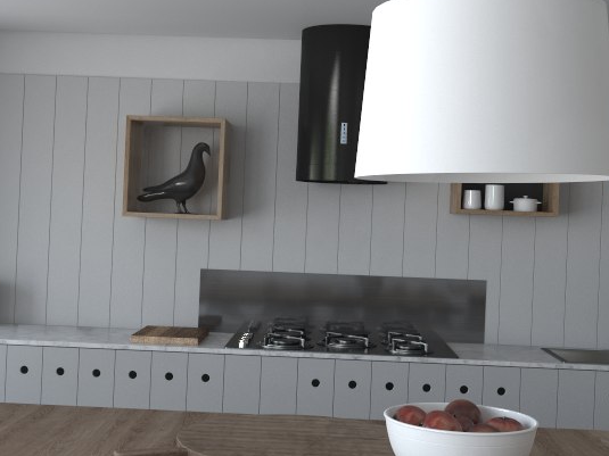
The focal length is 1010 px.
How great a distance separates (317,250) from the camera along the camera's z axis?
4.75m

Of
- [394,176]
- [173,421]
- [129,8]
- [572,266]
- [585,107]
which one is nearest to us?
[585,107]

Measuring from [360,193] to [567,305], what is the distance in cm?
110

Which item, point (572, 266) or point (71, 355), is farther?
point (572, 266)

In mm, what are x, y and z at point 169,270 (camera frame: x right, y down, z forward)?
(-642, 199, 4765)

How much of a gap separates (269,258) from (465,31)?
3269mm

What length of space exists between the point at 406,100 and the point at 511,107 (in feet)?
0.54

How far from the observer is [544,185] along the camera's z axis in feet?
15.4

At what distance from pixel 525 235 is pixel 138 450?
2.86 meters

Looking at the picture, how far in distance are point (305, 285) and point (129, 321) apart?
85 cm

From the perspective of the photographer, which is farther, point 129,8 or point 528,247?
point 528,247

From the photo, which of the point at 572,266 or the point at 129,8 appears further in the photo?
the point at 572,266

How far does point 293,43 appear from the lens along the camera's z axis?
475 centimetres

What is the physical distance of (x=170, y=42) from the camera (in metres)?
4.77

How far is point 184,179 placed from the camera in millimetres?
4556

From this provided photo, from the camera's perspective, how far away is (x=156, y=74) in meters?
4.77

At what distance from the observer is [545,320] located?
4727mm

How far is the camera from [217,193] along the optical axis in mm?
4461

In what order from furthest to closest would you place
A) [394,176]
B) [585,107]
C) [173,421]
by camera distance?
[173,421] > [394,176] > [585,107]

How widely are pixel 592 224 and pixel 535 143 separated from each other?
335 centimetres

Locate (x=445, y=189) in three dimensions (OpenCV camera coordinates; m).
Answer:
(0.66, -0.18, 4.73)

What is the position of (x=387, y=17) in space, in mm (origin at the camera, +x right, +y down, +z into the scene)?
(135, -347, 1650)

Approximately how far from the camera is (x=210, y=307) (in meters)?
4.76
